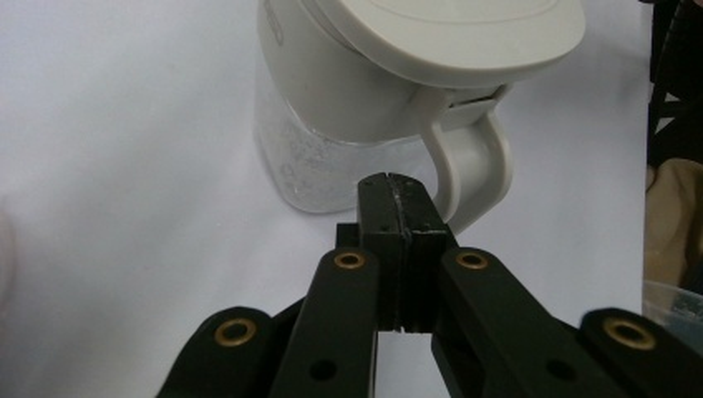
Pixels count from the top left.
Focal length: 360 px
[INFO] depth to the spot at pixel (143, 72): 18.1 cm
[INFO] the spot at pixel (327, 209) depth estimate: 17.6 cm
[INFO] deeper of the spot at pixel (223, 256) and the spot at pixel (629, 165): the spot at pixel (629, 165)
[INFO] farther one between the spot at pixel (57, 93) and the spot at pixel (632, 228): the spot at pixel (632, 228)
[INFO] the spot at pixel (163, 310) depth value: 14.3 cm
